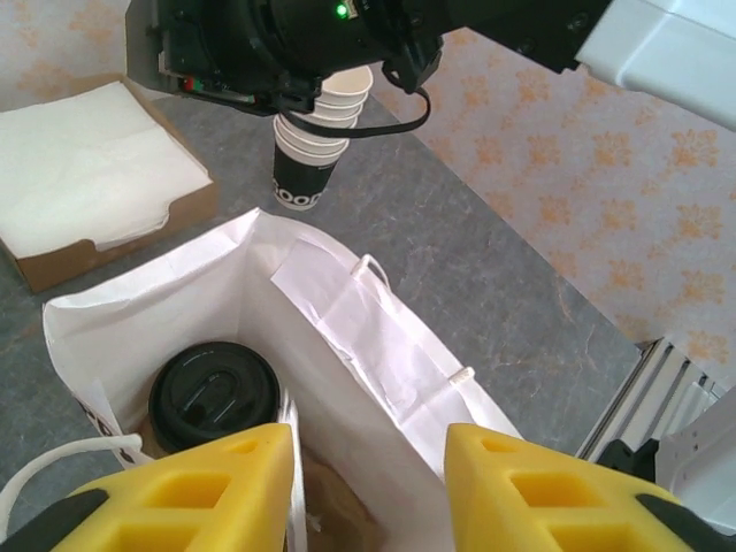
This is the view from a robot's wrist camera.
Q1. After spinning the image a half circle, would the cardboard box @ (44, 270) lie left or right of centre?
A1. Right.

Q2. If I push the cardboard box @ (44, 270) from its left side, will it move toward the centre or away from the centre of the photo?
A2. Toward the centre.

